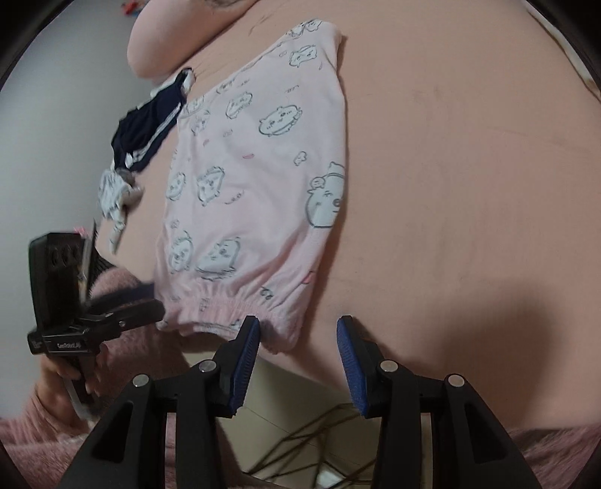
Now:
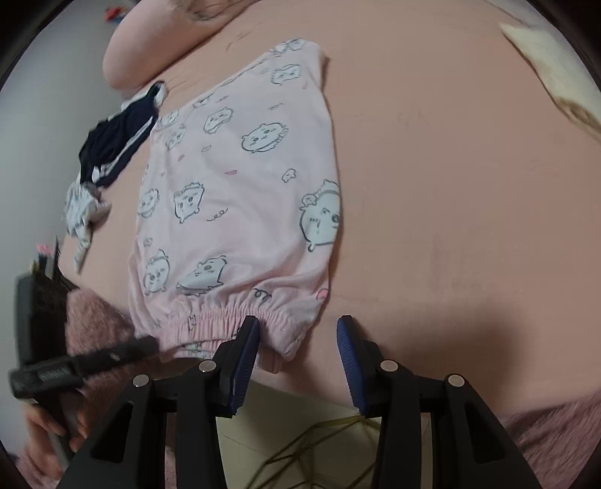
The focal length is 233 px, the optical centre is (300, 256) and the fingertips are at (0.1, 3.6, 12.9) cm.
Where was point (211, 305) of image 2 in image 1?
[222, 292]
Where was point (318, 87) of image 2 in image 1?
[333, 68]
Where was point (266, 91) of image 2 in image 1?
[284, 73]
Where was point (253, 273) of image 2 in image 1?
[260, 260]
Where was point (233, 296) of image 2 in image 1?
[240, 288]
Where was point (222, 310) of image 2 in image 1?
[229, 298]
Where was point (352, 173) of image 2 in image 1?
[360, 154]
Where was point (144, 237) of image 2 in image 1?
[171, 220]
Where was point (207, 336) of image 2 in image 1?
[213, 320]
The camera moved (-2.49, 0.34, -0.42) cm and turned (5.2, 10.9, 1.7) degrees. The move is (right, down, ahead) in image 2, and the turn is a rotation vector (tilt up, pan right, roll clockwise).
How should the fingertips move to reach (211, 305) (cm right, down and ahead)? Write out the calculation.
Same point in image 1: (222, 292)
Lens distortion: small
Corrected for the turn = (222, 292) rotated by (-5.2, -10.9, -1.7) degrees = (168, 322)
Parallax in x = 168 - 211 = -43 px
Pixels from centre = 168 - 300 = -132 px
Depth = (focal length · move right - pixels from centre · move ahead) / parallax = (233 · (-2.49) - (-132) · (-0.42)) / (-43) = (-580.17 - 55.44) / (-43) = -635.61 / (-43) = 14.8 cm
Right of the camera ≈ -6.0 cm
Down from the camera ≈ 3.3 cm
From the fingertips = (right, down, depth) - fingertips = (-6.0, 3.3, 14.8) - (0.1, 3.6, 12.9) = (-6.1, -0.3, 1.9) cm
Between the fingers? no
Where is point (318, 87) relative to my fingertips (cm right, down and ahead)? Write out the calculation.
Same point in image 1: (333, 68)
Lens distortion: too large to triangulate
Depth by eye ≈ 17.4 cm
Right of the camera ≈ 1.7 cm
Down from the camera ≈ -15.7 cm
From the fingertips = (right, down, depth) - fingertips = (1.7, -15.7, 17.4) - (0.1, 3.6, 12.9) = (1.6, -19.3, 4.5) cm
Between the fingers? no
